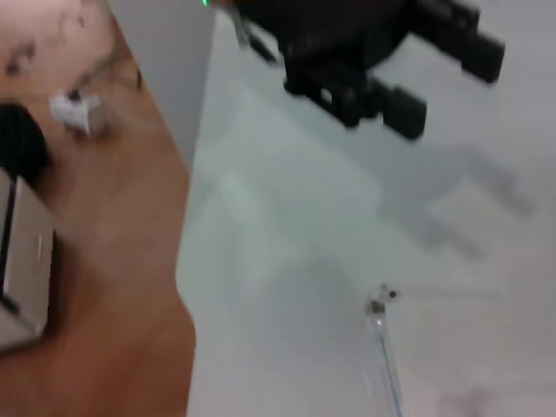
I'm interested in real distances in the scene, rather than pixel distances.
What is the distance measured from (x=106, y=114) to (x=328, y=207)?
1.390 m

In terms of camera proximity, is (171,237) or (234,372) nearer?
(234,372)

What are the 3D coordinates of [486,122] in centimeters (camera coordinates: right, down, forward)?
(15.9, -6.9, 41.6)

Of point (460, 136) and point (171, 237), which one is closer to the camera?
point (460, 136)

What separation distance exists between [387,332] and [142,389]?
91.4 centimetres

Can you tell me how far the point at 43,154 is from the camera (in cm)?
155.5

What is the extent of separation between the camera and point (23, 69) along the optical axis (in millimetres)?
1854

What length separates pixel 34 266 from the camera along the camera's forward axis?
4.048 ft

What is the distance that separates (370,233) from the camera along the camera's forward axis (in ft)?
1.242

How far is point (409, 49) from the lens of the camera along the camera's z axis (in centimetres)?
47.8

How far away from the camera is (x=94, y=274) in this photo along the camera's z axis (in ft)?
4.260

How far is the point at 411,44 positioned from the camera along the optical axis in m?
0.481

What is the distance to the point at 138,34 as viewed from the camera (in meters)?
0.776

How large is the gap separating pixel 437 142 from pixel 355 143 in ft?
0.208

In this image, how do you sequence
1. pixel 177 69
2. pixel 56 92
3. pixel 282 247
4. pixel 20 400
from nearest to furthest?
pixel 282 247 → pixel 177 69 → pixel 20 400 → pixel 56 92

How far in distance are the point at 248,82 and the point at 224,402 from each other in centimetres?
28.9

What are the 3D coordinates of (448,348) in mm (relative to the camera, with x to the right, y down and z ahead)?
(100, 84, 322)

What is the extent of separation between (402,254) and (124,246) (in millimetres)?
1086

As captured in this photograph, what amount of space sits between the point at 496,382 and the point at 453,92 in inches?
9.42

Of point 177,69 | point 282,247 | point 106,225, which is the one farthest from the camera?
point 106,225

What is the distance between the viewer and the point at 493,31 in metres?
0.473

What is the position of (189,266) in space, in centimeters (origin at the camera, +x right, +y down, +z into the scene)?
(-7.0, 4.2, 39.0)

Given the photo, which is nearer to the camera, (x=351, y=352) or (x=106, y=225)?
(x=351, y=352)
